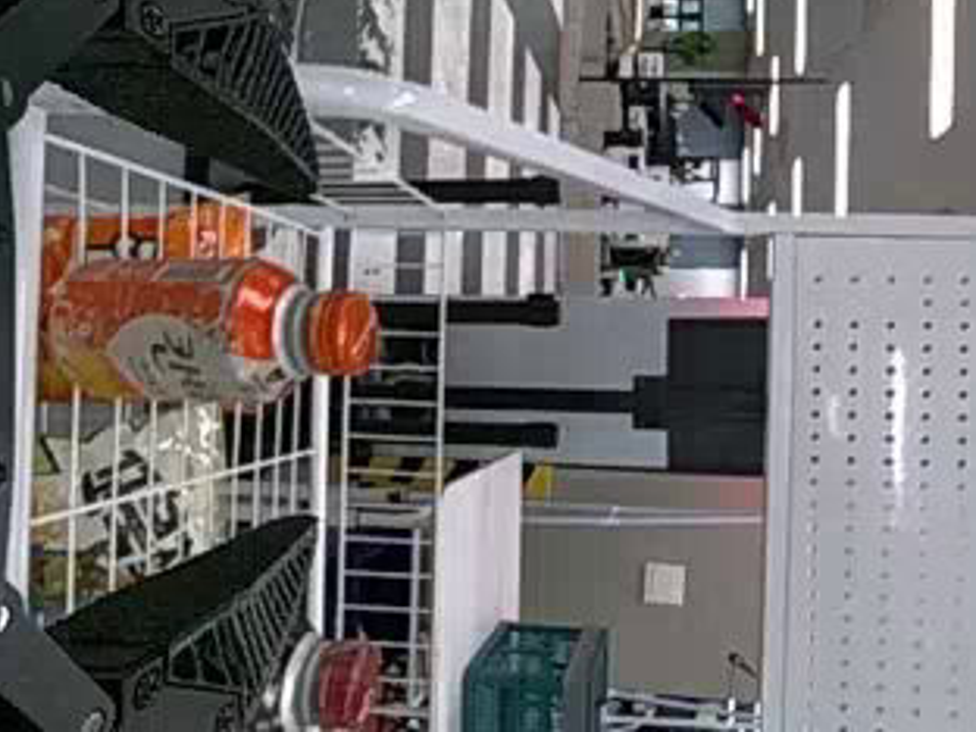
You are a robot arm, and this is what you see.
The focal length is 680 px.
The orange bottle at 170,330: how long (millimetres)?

It's 141 millimetres long.

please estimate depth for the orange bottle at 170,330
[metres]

About 0.285 metres from the camera.

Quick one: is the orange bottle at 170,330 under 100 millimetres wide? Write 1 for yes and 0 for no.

1

